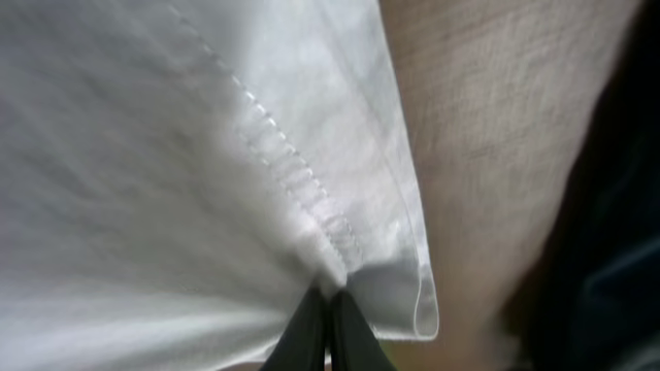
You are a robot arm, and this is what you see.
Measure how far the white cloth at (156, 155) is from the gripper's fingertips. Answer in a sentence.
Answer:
I estimate 60 millimeters.
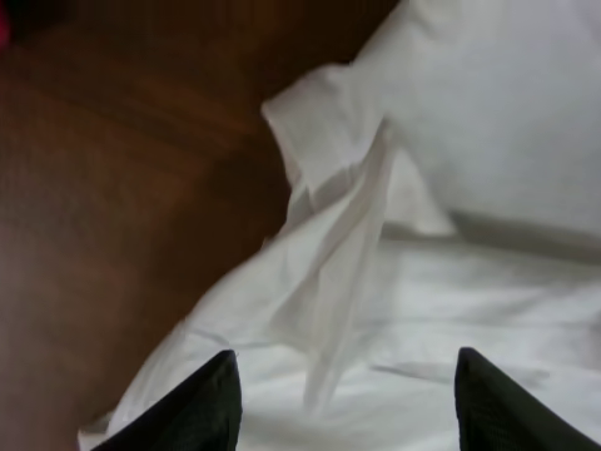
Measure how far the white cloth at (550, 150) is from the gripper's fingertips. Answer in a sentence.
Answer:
I estimate 149 millimeters.
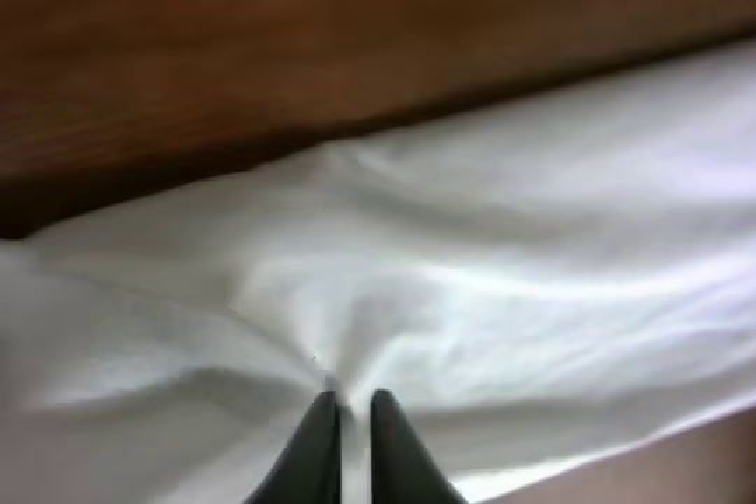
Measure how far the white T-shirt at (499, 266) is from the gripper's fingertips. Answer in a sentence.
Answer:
I estimate 71 millimeters.
